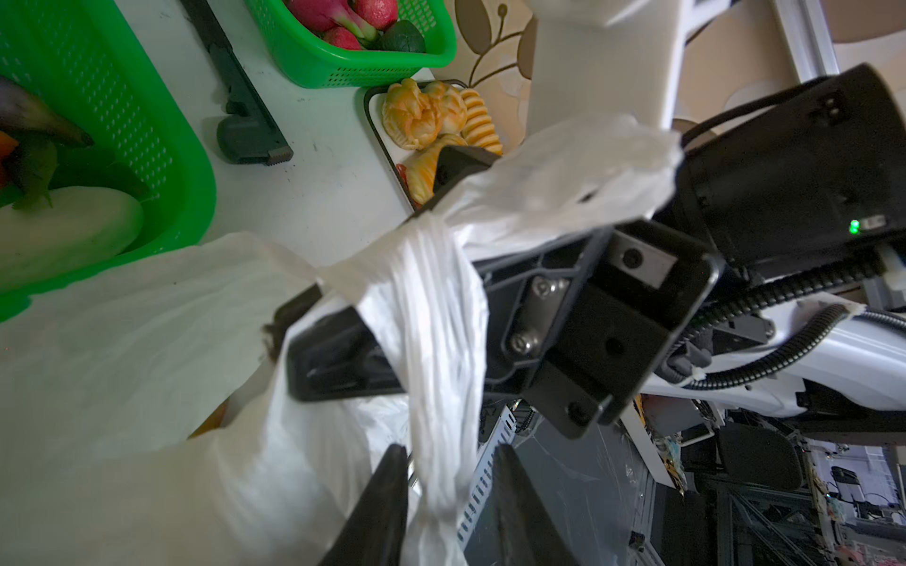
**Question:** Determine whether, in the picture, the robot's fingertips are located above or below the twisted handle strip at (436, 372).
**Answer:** below

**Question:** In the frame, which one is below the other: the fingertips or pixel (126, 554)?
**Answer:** pixel (126, 554)

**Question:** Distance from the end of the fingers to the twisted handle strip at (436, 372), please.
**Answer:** approx 4.2 centimeters

